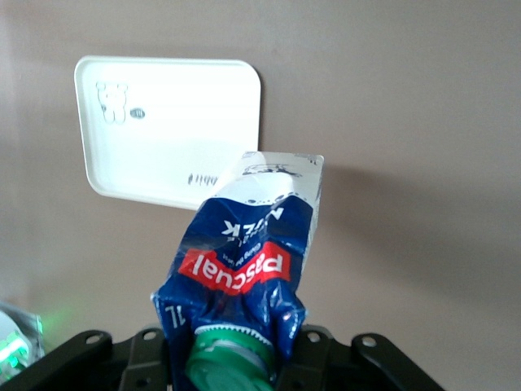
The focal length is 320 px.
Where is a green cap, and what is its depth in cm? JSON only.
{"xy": [228, 358], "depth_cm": 10.1}
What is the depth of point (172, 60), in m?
0.45
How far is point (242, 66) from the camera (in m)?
0.42
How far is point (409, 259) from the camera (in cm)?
43.8
